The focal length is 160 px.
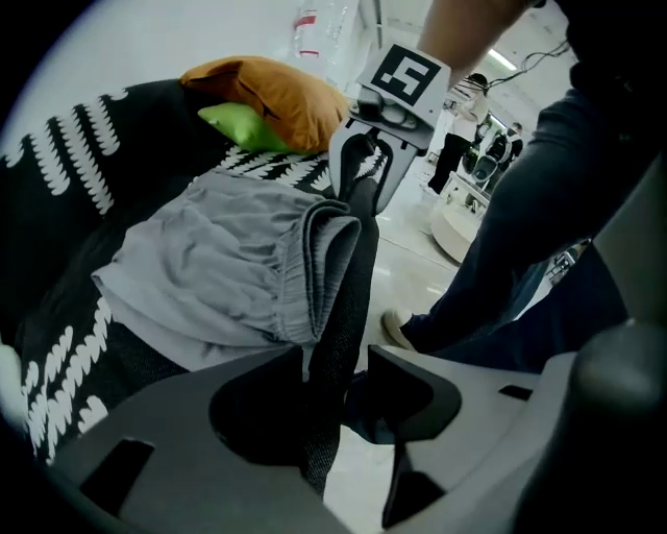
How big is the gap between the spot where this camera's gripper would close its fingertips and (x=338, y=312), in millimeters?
37

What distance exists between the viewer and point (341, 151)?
17.3 cm

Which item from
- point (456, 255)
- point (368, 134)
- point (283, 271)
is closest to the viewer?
point (283, 271)

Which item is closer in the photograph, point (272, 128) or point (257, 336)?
point (257, 336)

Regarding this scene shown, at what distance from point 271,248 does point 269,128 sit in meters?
0.351

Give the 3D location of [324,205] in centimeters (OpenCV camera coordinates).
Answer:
(-1.1, -7.3, 17.5)

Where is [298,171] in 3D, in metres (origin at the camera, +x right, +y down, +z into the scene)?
(-0.073, -0.199, 0.290)

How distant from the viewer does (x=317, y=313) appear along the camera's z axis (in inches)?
4.94

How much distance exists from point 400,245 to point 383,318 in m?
0.493

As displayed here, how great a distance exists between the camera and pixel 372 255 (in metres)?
0.216

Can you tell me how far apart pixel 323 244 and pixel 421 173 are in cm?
286.2

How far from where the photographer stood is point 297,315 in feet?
0.374

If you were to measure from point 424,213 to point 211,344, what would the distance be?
1543mm

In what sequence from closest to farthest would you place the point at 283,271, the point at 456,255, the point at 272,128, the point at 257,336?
the point at 257,336
the point at 283,271
the point at 272,128
the point at 456,255

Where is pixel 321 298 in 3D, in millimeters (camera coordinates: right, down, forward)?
(-11, 26, 132)

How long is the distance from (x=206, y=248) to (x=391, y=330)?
0.593 m

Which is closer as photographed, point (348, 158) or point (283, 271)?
point (283, 271)

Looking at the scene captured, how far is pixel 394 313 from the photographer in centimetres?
57.3

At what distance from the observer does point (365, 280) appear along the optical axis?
0.182m

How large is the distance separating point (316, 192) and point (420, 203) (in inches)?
57.67

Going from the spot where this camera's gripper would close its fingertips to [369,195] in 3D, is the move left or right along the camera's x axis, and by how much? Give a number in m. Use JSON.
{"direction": "right", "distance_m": 0.064}

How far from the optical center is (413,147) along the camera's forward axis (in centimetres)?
14.6

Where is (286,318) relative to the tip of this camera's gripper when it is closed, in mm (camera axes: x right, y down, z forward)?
(-44, -15, 3)

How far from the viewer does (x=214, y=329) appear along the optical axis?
99 millimetres

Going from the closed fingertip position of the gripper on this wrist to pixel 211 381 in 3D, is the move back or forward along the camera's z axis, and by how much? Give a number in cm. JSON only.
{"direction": "back", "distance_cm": 7.0}

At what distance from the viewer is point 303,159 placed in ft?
1.114
